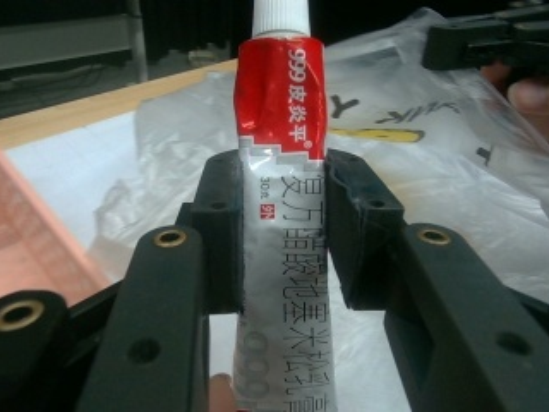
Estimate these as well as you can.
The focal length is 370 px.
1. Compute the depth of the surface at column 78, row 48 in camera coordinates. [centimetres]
156.1cm or so.
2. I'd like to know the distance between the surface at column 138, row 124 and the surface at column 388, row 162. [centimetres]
Close to 29.0cm.
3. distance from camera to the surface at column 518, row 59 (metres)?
0.210m, roughly.
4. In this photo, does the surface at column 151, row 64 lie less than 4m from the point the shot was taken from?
yes
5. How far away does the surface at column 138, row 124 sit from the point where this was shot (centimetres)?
42.3cm.
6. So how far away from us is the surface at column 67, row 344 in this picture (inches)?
The camera is 2.4in from the surface at column 67, row 344.
